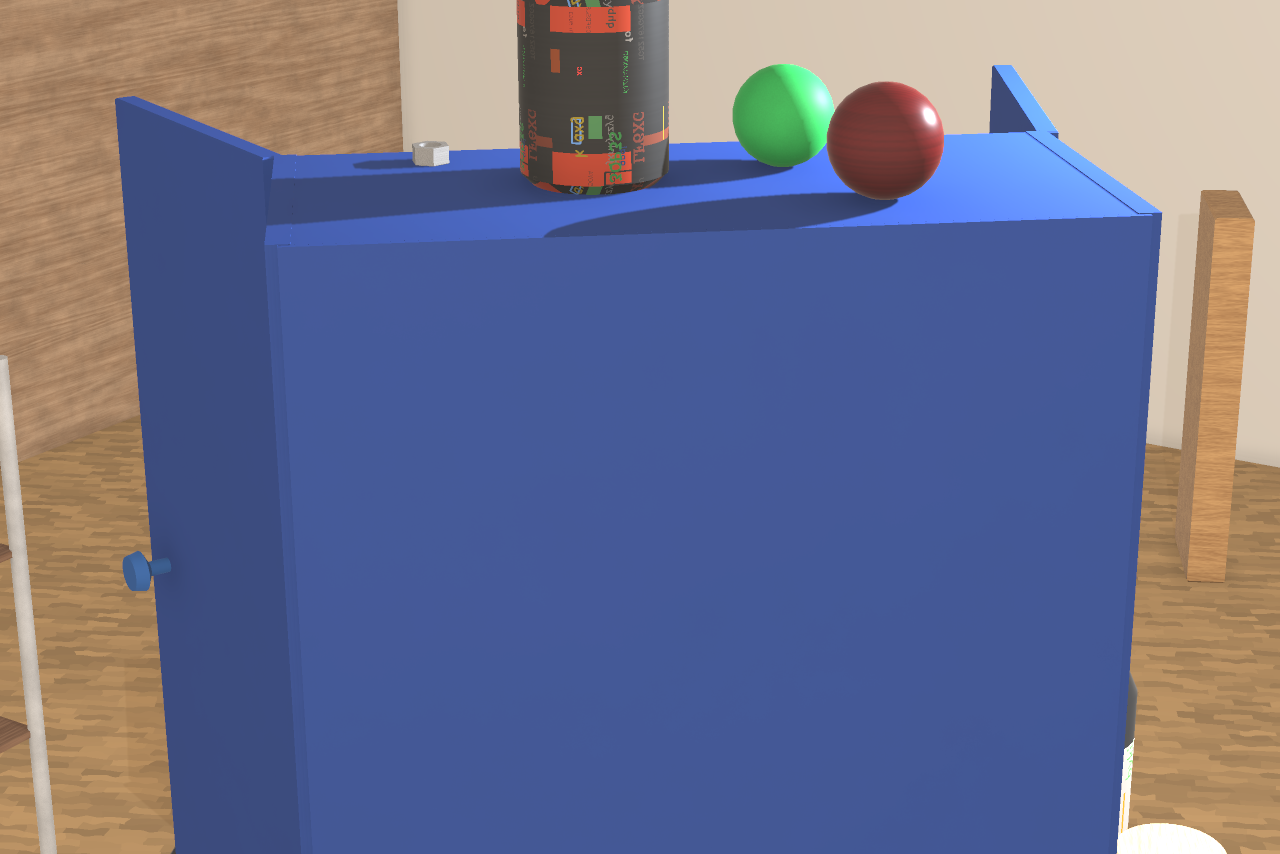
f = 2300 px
How far is the nut near (430,153) located from the ball near (885,140)?
Options: 0.10 m | 0.16 m | 0.45 m | 0.27 m
0.27 m
What's the camera's distance to the ball near (885,140)?
Options: 0.57 m | 1.17 m | 0.81 m | 1.69 m
1.17 m
Estimate the camera's range to the nut near (430,153).
Options: 2.60 m | 0.64 m | 0.32 m | 1.29 m
1.29 m
Is pixel (544,385) out past 2 m from the camera?
Options: No | Yes
No
distance from camera to pixel (684,686)?
Options: 1.23 m | 0.70 m | 2.15 m
1.23 m
What's the camera depth reading for pixel (1114,399)?
Options: 1.21 m | 2.42 m | 4.86 m
1.21 m
How far apart are pixel (518,435) and pixel (659,130) in real space, point to point?
Options: 0.41 m | 0.19 m | 0.28 m | 0.60 m
0.19 m
